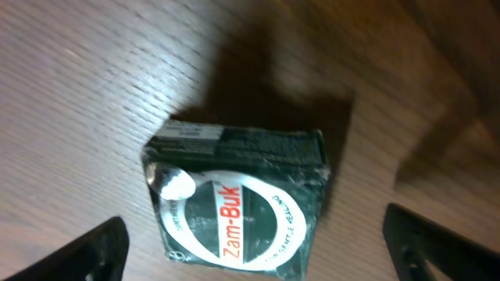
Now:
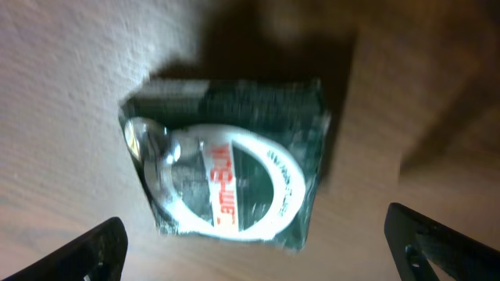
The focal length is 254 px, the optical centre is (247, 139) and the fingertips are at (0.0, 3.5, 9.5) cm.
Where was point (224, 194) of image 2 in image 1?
[231, 230]
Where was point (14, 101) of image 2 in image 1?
[42, 131]
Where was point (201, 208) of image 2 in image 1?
[209, 240]
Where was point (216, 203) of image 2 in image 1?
[223, 237]
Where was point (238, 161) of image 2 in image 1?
[246, 202]
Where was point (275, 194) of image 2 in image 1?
[278, 232]
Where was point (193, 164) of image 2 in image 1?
[205, 202]
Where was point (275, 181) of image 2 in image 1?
[279, 221]
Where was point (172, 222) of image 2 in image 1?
[180, 252]
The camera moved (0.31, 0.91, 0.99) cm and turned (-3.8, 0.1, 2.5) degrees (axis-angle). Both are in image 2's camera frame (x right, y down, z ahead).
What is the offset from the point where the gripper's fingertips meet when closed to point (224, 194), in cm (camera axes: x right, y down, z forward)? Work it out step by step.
In image 1: (231, 230)
Lens distortion: small
Without the rotation = (231, 230) rotated by (3.8, -0.1, -2.5) degrees = (234, 212)
Parallax in y = 212 - 194 = 18 px
Pixels from centre = 212 - 139 = 73 px
Depth = (focal length * move down - pixels from centre * move ahead) / parallax = (254 * 0.91 - 73 * 0.99) / 18 = (231.14 - 72.27) / 18 = 158.87 / 18 = 8.8 cm
Right of the camera = (x - centre x) * depth / focal length = (224 - 247) * 8.8 / 254 = -0.8 cm
Down from the camera = (y - centre y) * depth / focal length = (194 - 139) * 8.8 / 254 = 1.9 cm
Offset = (right, down, depth) - fingertips = (-0.8, 1.9, 8.8) - (0.0, 3.5, 9.5) = (-0.8, -1.6, -0.7) cm
Between the fingers? maybe
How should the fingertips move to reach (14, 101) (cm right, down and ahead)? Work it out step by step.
In image 1: (42, 131)
Lens distortion: small
Without the rotation = (42, 131) rotated by (3.8, -0.1, -2.5) degrees = (40, 123)
Parallax in x = 40 - 14 = 26 px
Pixels from centre = 40 - 247 = -207 px
Depth = (focal length * move right - pixels from centre * move ahead) / parallax = (254 * 0.31 - (-207) * 0.99) / 26 = (78.74 - (-204.93)) / 26 = 283.67 / 26 = 10.9 cm
Right of the camera = (x - centre x) * depth / focal length = (14 - 247) * 10.9 / 254 = -10.0 cm
Down from the camera = (y - centre y) * depth / focal length = (101 - 139) * 10.9 / 254 = -1.6 cm
Offset = (right, down, depth) - fingertips = (-10.0, -1.6, 10.9) - (0.0, 3.5, 9.5) = (-10.0, -5.1, 1.4) cm
Between the fingers? no
